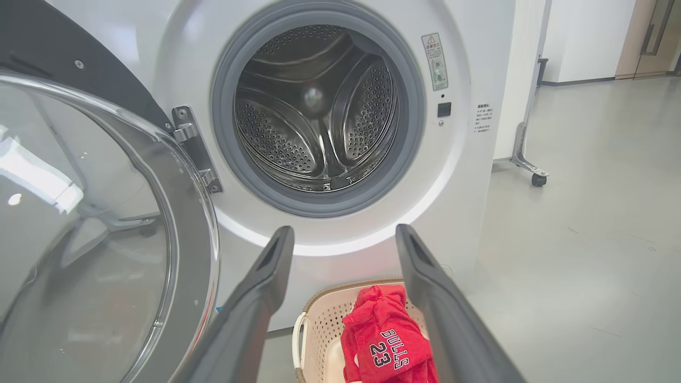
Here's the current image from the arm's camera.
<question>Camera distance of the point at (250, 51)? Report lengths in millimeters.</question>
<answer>Its depth is about 340 mm.</answer>
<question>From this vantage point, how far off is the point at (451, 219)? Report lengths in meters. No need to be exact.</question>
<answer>It's about 0.50 m away.</answer>
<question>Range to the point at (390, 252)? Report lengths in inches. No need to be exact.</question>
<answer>I'd say 20 in.</answer>
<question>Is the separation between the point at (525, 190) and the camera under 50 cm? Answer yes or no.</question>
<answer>No</answer>
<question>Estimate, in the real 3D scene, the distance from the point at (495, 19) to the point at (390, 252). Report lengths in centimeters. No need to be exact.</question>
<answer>About 40 cm.</answer>
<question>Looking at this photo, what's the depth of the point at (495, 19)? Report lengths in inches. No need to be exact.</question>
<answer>It's roughly 13 in from the lens.</answer>
